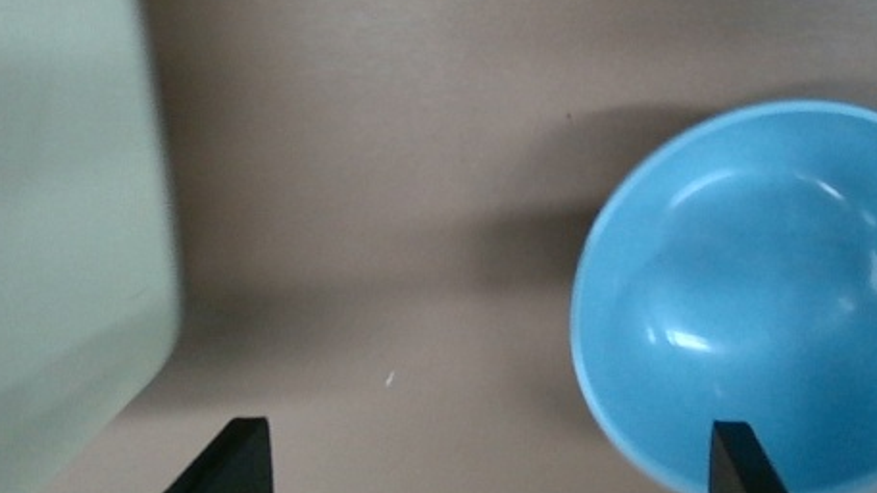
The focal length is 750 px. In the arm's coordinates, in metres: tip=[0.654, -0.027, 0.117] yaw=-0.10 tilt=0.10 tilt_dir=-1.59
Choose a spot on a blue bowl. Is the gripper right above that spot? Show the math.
Blue bowl: at (797, 272)
Where the gripper would land: (507, 289)
Error right in the picture ≈ 0.105 m
Error up in the picture ≈ 0.007 m
Picture right, in the arm's axes = (cos(yaw), sin(yaw)) = (cos(-0.10), sin(-0.10)) = (0.995, -0.100)
Picture up, in the arm's axes = (-sin(yaw), cos(yaw)) = (0.100, 0.995)
Move = error right · picture right + error up · picture up = 0.105 · (0.995, -0.100) + 0.007 · (0.100, 0.995) = (0.105, -0.004) m
New position = tip + move = (0.654, -0.027) + (0.105, -0.004) = (0.759, -0.031) m
Distance to move = √(0.105² + (-0.004)²) = 0.105 m
Lined up (within 0.02 m)? 0.105 ≥ 0.02, so no
